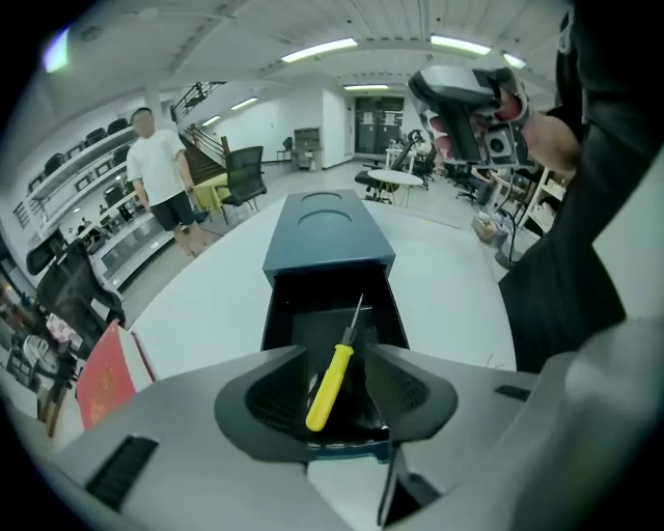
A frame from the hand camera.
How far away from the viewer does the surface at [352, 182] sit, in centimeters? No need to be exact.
The camera is 327cm from the surface at [352, 182].

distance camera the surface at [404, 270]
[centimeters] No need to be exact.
Its depth is about 25cm.

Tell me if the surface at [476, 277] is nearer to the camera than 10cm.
no

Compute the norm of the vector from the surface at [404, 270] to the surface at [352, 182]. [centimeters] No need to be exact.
I get 361cm.

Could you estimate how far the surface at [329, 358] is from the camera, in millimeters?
I'd estimate 173mm.

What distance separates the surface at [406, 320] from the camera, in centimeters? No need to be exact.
Roughly 19cm.

